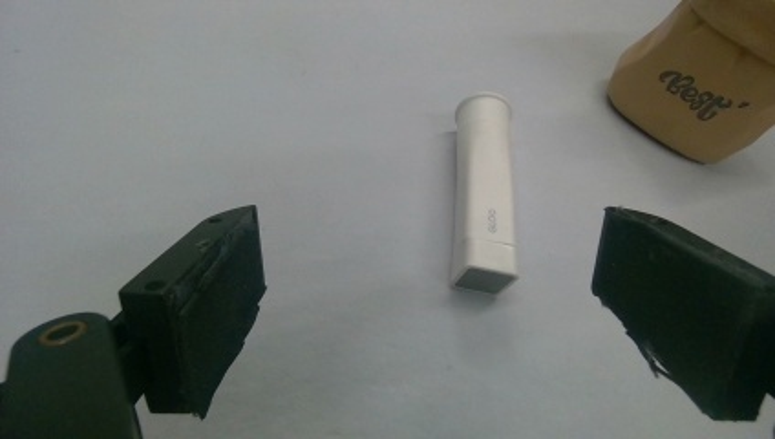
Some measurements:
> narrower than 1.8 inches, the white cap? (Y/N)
Y.
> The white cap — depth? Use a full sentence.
Relative to the camera, the white cap sits at a depth of 6.0 inches.
